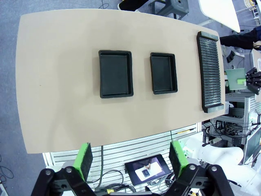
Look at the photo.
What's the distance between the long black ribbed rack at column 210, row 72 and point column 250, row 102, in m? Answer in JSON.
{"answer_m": 1.082}
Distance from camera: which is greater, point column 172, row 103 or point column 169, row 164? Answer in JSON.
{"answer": "point column 169, row 164"}
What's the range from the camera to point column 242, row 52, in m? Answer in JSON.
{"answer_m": 2.493}
